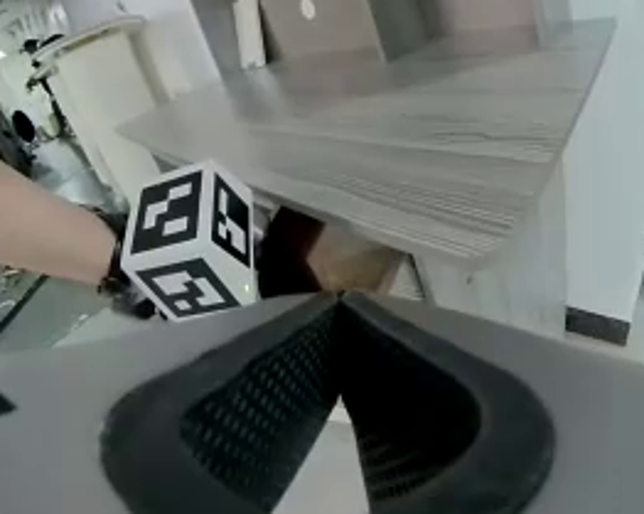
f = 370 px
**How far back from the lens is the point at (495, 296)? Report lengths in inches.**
16.6 inches.

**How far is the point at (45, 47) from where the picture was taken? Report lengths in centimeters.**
98.8 centimeters.

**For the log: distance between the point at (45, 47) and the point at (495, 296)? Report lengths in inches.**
58.6 inches.

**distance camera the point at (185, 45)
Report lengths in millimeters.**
1302 millimeters.

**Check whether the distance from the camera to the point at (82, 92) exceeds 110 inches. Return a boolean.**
False

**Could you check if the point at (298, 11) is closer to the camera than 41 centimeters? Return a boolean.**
False

